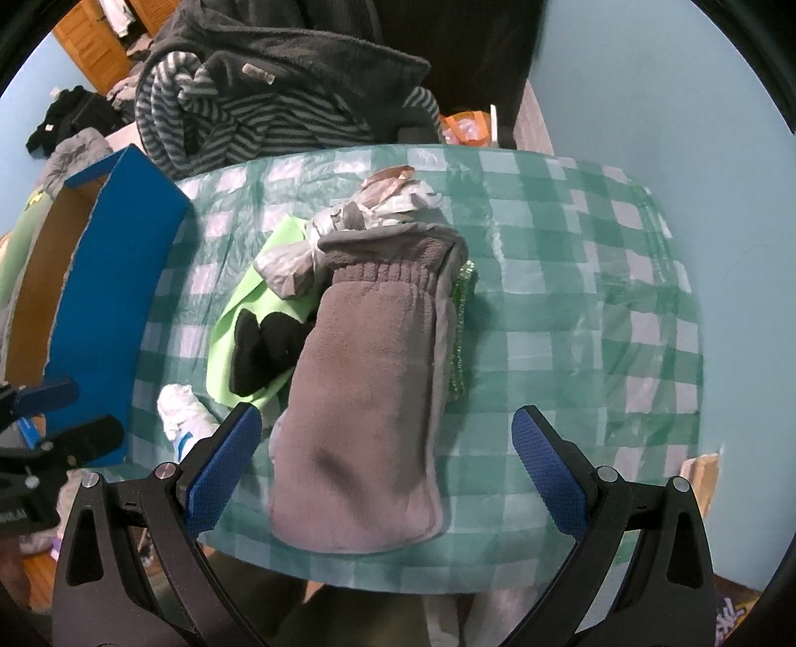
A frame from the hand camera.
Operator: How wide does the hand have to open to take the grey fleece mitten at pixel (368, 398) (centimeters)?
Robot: 8.5 cm
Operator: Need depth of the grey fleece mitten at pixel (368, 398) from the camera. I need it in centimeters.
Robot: 14.1 cm
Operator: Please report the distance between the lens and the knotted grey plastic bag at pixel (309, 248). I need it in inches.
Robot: 7.8 in
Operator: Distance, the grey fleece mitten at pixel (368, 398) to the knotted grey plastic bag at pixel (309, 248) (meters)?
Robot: 0.111 m
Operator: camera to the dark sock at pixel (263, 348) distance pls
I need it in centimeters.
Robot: 18.3 cm
